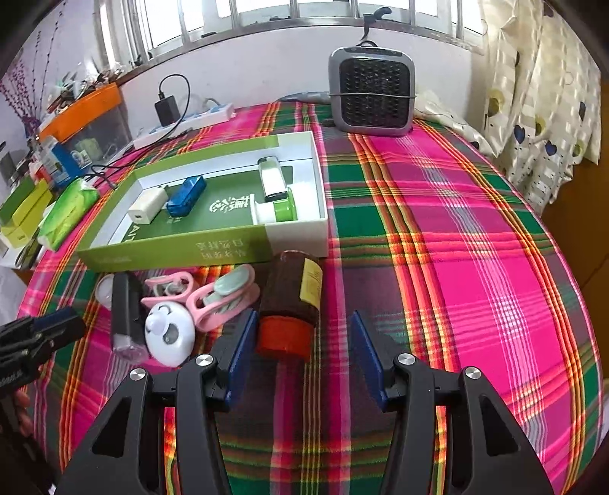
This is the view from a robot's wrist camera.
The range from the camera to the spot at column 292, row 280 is 11.9 centimetres.
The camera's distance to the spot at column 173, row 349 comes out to 11.1 centimetres.
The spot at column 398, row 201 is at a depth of 19.5 centimetres.
